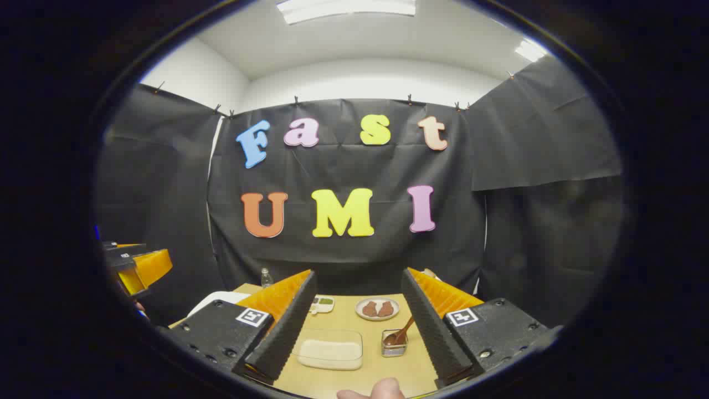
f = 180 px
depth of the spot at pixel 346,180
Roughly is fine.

It's 104 cm away.

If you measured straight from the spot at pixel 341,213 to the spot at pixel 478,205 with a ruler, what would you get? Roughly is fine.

90 cm or so.

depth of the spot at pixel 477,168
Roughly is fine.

102 cm, roughly.

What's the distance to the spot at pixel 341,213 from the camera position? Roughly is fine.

The spot at pixel 341,213 sits about 101 cm away.

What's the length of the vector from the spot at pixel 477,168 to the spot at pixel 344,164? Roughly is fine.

Just about 92 cm.

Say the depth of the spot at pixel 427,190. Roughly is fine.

I'd say 102 cm.

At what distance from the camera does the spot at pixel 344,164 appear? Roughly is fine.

Approximately 105 cm.

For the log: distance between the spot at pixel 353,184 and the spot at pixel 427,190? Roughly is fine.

Roughly 45 cm in a straight line.

